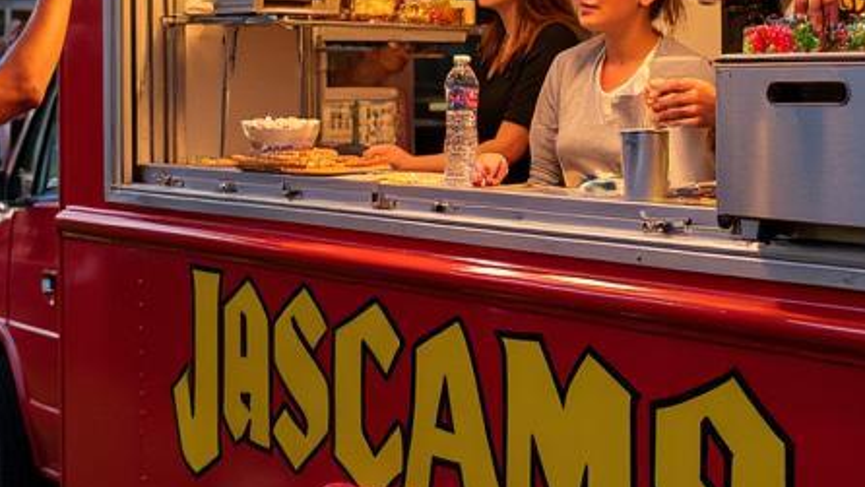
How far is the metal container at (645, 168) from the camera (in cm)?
387.9
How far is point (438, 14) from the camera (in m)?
6.266
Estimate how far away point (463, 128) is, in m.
4.773
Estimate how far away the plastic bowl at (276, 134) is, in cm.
539.8
